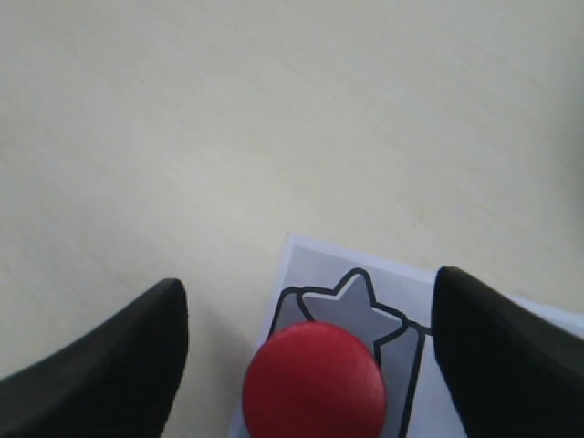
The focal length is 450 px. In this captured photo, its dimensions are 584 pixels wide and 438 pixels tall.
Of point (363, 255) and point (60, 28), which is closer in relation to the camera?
point (363, 255)

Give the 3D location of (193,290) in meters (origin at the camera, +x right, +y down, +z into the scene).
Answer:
(-0.036, 0.033, 0.168)

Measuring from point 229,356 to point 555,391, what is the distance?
0.116 meters

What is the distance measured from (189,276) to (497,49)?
158mm

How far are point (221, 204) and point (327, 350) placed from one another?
3.34 inches

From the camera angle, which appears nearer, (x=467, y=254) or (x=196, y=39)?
(x=467, y=254)

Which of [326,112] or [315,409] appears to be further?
[326,112]

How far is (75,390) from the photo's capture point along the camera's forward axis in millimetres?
66

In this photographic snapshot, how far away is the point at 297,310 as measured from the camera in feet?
0.541

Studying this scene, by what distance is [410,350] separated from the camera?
6.31 inches

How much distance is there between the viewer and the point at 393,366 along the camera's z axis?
0.522ft

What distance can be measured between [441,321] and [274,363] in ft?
0.140

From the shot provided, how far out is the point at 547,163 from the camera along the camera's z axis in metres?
0.178

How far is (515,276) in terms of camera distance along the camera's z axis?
166 mm

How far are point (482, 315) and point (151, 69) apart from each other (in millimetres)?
164

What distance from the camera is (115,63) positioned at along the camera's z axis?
7.72 inches

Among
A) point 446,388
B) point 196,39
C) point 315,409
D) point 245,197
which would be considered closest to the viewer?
point 315,409

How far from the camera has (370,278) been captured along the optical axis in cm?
16.7

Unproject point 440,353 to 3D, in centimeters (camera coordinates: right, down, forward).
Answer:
(3.8, 3.9, 11.5)

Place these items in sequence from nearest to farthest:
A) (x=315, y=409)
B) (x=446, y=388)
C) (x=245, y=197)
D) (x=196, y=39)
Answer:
1. (x=315, y=409)
2. (x=446, y=388)
3. (x=245, y=197)
4. (x=196, y=39)

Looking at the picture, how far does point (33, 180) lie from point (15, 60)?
5.8 cm

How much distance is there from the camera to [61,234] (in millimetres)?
175

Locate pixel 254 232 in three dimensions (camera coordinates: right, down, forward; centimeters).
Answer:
(-1.4, 1.2, 17.3)
